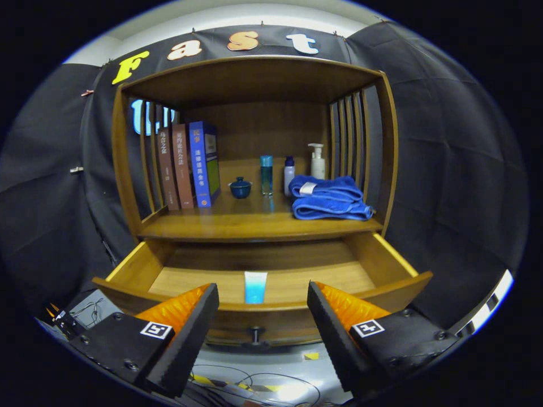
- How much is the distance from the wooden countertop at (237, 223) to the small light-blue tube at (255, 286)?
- 15.5 cm
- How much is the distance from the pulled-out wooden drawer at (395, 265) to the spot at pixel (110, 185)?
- 138.0 cm
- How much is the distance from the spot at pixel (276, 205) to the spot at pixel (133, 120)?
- 100.5 cm
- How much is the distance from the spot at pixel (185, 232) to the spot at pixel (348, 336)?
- 34.9 cm
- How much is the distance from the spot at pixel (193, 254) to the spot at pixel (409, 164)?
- 100.2 cm
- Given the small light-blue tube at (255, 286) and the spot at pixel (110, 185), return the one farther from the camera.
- The spot at pixel (110, 185)
